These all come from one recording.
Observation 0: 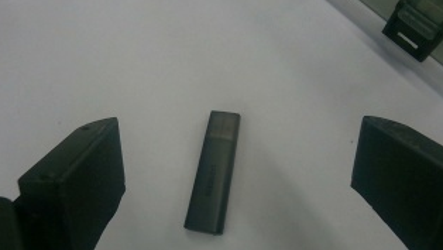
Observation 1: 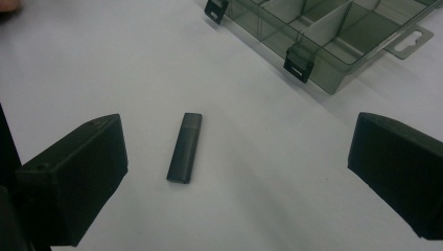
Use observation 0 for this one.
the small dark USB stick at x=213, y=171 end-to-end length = 6.1 centimetres
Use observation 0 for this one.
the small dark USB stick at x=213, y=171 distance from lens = 14.7 centimetres
